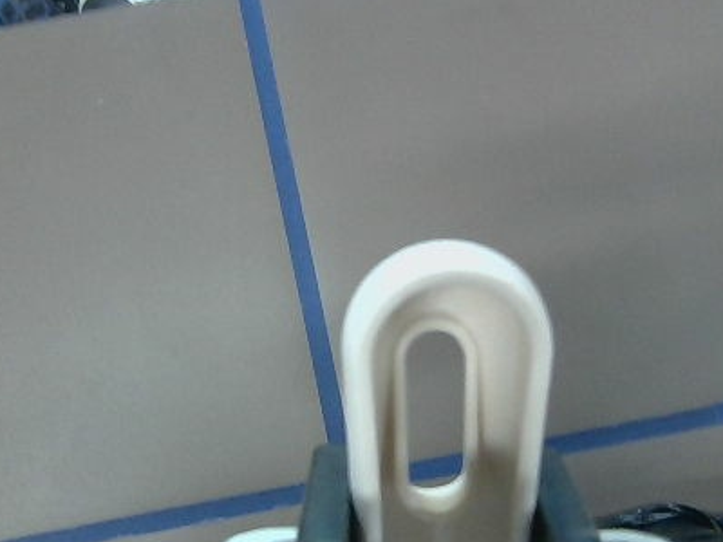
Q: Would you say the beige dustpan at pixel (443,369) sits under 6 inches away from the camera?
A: Nope
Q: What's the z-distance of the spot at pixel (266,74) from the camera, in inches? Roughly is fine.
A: 15 inches
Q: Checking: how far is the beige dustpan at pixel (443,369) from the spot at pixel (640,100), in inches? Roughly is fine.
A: 6 inches
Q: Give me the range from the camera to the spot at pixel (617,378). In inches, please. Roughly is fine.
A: 15 inches
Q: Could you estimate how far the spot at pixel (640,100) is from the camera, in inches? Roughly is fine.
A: 15 inches
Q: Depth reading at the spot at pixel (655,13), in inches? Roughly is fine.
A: 16 inches
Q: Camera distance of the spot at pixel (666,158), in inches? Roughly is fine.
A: 15 inches
